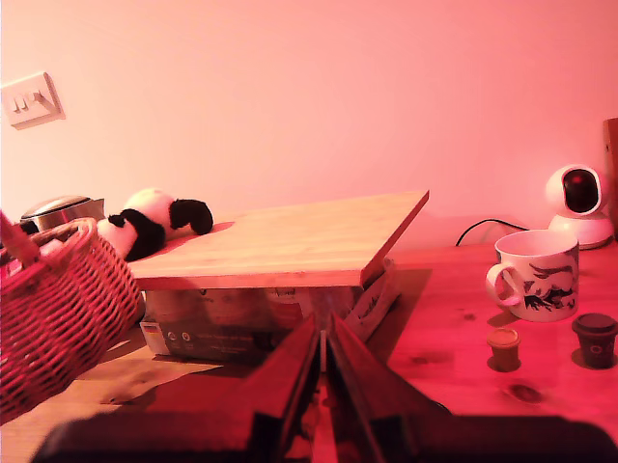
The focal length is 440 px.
Q: How far from the camera would you say the point at <164, 342> is?
A: 23.4 in.
Q: I'm wondering how far the point at <463, 386> is from the point at <313, 25>.
A: 22.5 in.
Q: How far off is the point at <463, 386> from whoever took this picture?
A: 16.2 in.
Q: Which one is deeper in the image, the point at <566, 173> or the point at <406, 394>?
A: The point at <566, 173>.
Q: depth of the point at <459, 231>
A: 29.5 in.
Q: Depth reading at the point at <313, 25>?
A: 27.6 in.
Q: Looking at this photo, what's the depth of the point at <259, 222>?
A: 26.1 in.
